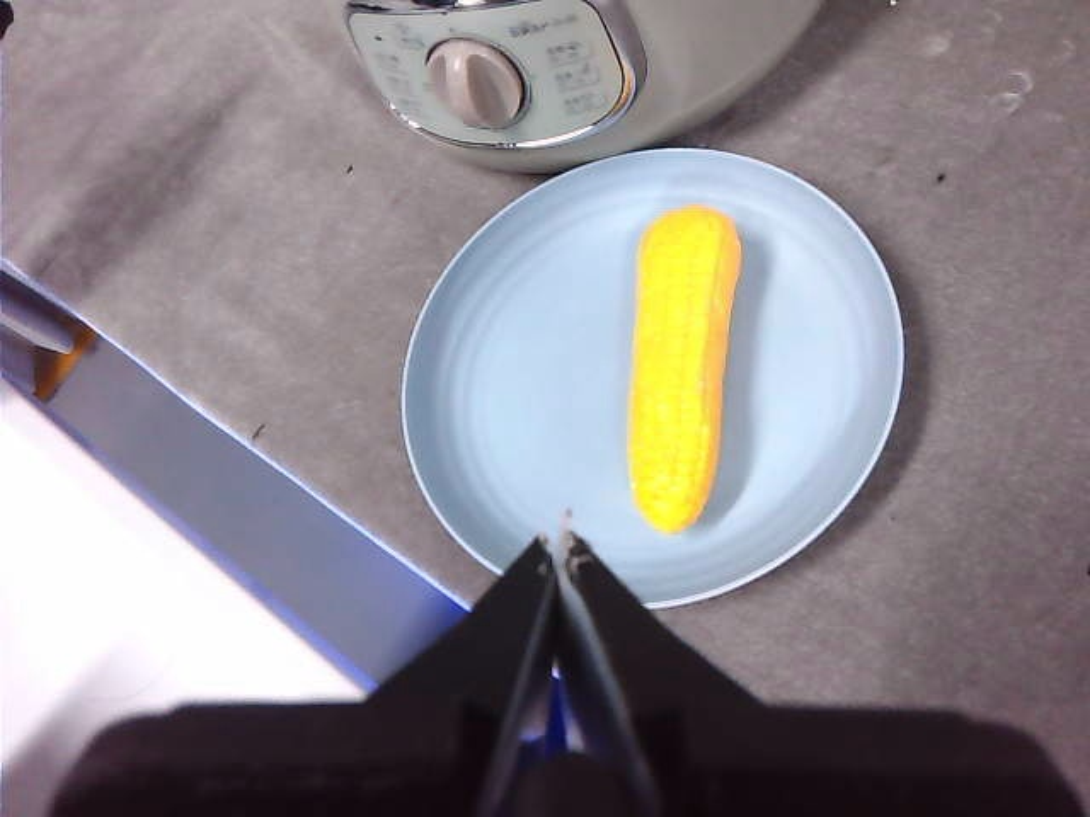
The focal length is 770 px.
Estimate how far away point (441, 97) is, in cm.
32.5
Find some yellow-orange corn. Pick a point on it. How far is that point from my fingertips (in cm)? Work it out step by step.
Where the fingertips would meet: at (558, 554), depth ≈ 13.4 cm
Yellow-orange corn: at (685, 361), depth ≈ 28.8 cm
Ahead = object depth - fingertip depth = 28.8 - 13.4 = 15.4 cm
Right of the fingertips ≈ 4.8 cm
Down from the fingertips ≈ -4.3 cm
Total distance = √(ahead² + right² + down²) = √(15.4² + 4.8² + (-4.3)²) = 16.7 cm
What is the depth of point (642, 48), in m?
0.299
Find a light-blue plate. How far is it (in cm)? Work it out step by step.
Position in the image: (496, 365)
Opposite edges: (420, 318), (890, 426)
Span in pixels = √((890 - 420)² + (426 - 318)²) = 482 px
True span ≈ 20.2 cm
Depth = focal length · true span / span in pixels = 770 · 20.2 / 482 = 32.3 cm
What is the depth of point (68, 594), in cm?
38.5
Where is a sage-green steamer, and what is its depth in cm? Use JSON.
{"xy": [716, 41], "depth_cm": 30.8}
